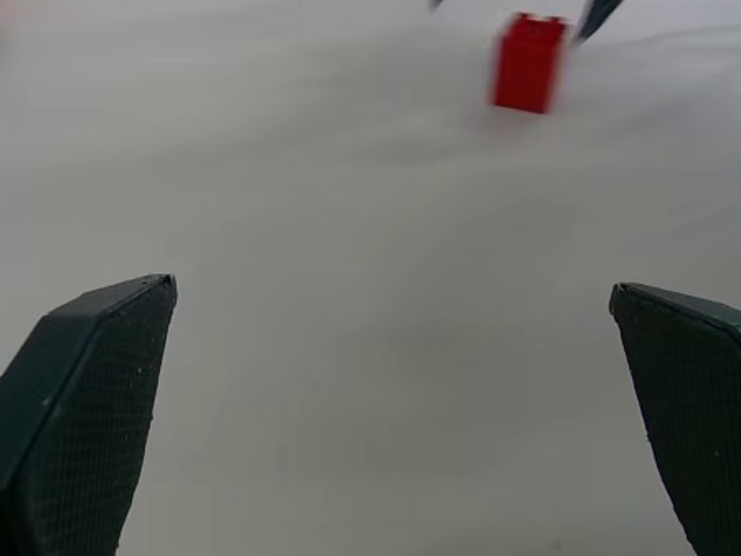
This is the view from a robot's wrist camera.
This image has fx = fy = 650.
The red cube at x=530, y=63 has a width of 3.1 cm.
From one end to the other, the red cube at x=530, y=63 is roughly 4.8 cm.
